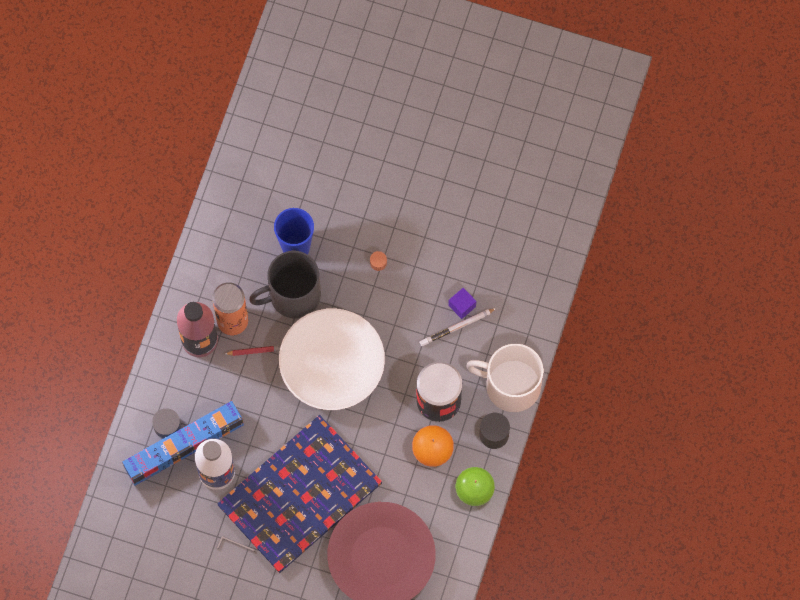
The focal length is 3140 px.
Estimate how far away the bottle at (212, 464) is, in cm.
505.9
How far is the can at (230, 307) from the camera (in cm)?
496.3
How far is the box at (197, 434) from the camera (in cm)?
513.4
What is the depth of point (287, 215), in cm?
522.3
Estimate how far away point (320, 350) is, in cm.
524.4
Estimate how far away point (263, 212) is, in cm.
532.1
